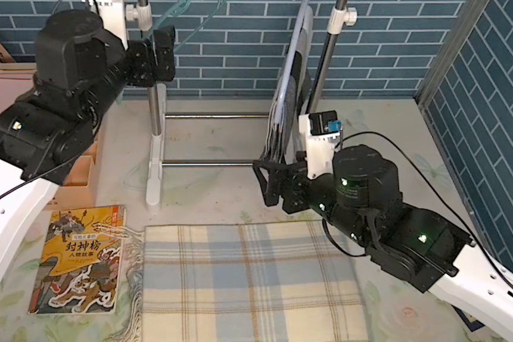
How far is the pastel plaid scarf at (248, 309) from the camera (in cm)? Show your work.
True size: about 45.7 cm
Edges: (130, 313), (365, 305)
Size in pixels = sqrt((365 - 130)^2 + (313 - 305)^2) = 235 px
Focal length: about 440 px
Depth = focal length * true size / size in pixels = 440 * 45.7 / 235 = 85.6 cm
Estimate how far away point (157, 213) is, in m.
1.006
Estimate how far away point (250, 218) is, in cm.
99.7
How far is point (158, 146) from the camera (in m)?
1.078
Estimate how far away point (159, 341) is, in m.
0.819
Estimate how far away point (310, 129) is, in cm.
60.6
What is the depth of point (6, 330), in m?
0.845
